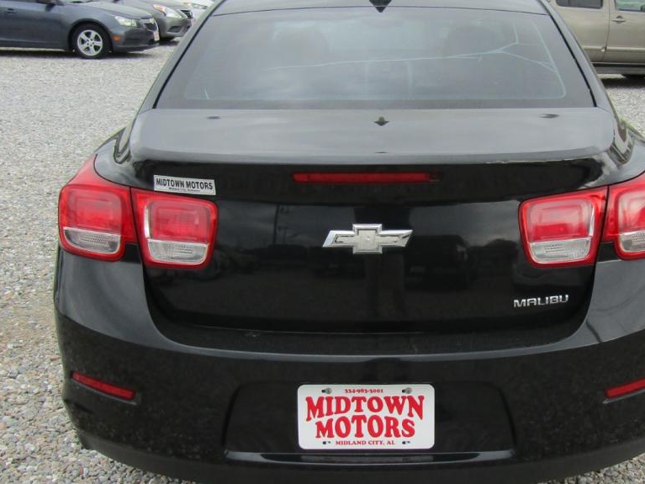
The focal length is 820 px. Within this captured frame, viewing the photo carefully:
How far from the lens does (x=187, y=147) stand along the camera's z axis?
206 centimetres

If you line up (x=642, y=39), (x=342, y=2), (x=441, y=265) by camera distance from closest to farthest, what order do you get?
(x=441, y=265) < (x=342, y=2) < (x=642, y=39)

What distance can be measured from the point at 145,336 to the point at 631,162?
4.38ft

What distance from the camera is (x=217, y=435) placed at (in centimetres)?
207

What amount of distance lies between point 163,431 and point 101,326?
0.31 meters

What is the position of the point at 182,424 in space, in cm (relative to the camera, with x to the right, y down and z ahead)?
(-34, 45, 210)

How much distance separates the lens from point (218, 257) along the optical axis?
6.65 ft

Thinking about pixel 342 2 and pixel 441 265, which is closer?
pixel 441 265

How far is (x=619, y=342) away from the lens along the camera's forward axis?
1994 millimetres

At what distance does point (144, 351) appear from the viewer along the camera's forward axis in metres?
2.08

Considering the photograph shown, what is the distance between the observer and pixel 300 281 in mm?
1994

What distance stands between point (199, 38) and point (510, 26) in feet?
3.50

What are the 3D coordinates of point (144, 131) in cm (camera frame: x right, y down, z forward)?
(-46, -29, 221)

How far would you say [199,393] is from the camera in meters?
2.06

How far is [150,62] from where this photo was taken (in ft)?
51.8

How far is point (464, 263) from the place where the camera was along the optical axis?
195cm

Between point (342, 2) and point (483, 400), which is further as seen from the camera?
point (342, 2)

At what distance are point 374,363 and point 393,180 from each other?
0.44m

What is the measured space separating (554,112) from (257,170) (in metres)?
0.86

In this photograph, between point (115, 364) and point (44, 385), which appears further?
point (44, 385)

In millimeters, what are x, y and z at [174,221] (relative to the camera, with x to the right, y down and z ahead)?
(-355, -49, 2044)

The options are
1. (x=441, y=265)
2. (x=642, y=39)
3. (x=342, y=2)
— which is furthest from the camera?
(x=642, y=39)

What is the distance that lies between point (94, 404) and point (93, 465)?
77 cm
